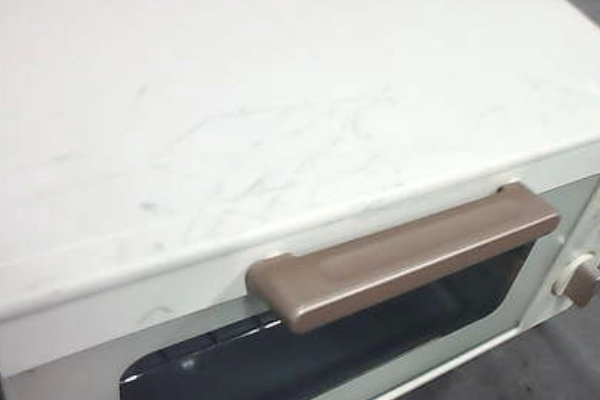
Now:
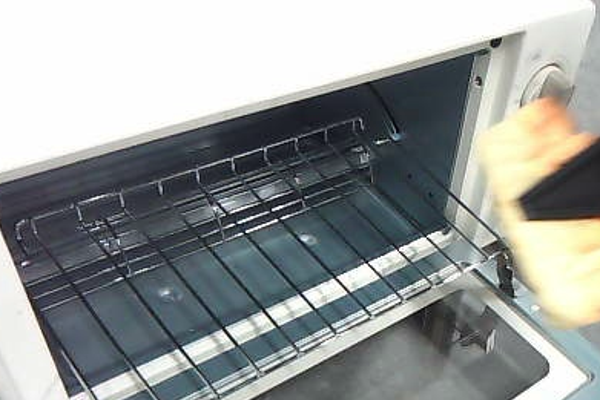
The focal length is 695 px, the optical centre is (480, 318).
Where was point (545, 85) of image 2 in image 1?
out of view
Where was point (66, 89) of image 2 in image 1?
[161, 197]
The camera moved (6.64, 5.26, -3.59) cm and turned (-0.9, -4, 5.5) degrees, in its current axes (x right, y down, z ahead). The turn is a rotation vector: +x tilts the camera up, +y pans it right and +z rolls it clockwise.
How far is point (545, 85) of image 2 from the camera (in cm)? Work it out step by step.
In image 1: out of view, so can't triangulate
Estimated depth ≈ 43.0 cm
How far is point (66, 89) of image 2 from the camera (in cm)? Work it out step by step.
In image 1: (161, 197)
Lens distortion: small
With the camera's turn undone = (161, 197) rotated by (0.9, 4, -5.5) degrees = (207, 218)
Shift in x = 207 - 66 = 141 px
Pixels from centre = 207 - 480 = -273 px
Depth = (focal length * move right - pixels from centre * move ahead) / shift = (695 * 6.64 - (-273) * (-3.59)) / 141 = (4614.8 - 980.07) / 141 = 3634.73 / 141 = 25.8 cm
